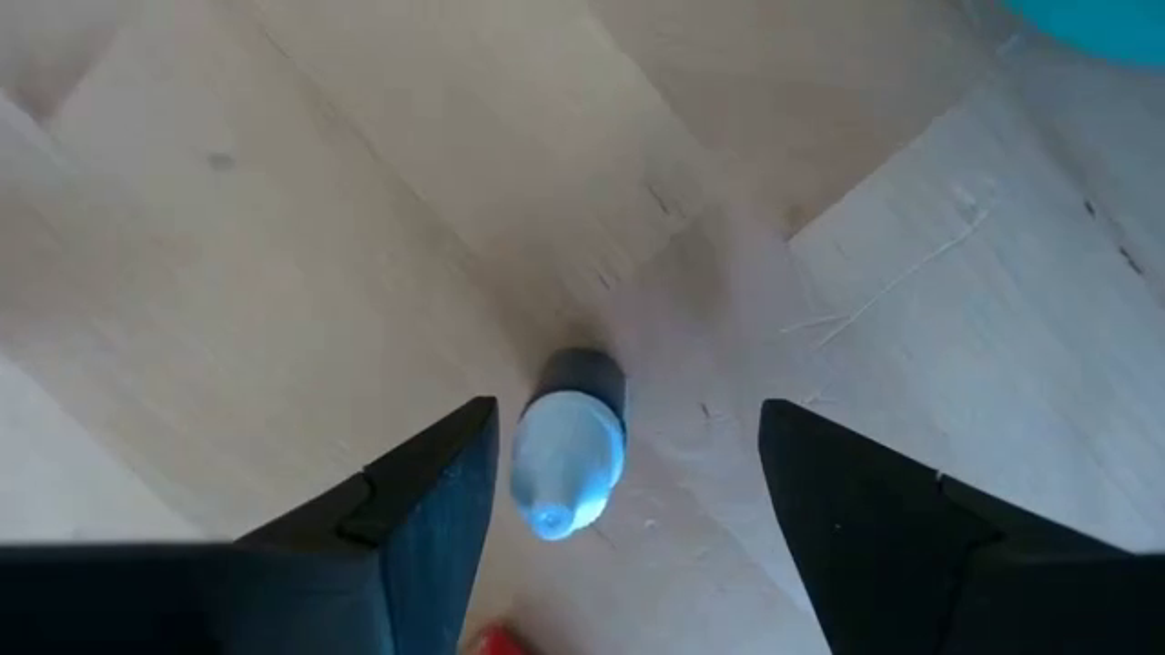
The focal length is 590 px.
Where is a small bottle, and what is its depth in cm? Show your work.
Location: (572, 428)
Endpoints: (513, 440), (625, 449)
Size in the image = √((625 − 513)² + (449 − 440)²) = 112 px
Physical size ≈ 1.8 cm
Depth = focal length × physical size ÷ size in the image = 590 × 1.8 ÷ 112 = 9.5 cm
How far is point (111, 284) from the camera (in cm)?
12.5
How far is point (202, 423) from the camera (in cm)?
13.1
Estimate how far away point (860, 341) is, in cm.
11.6
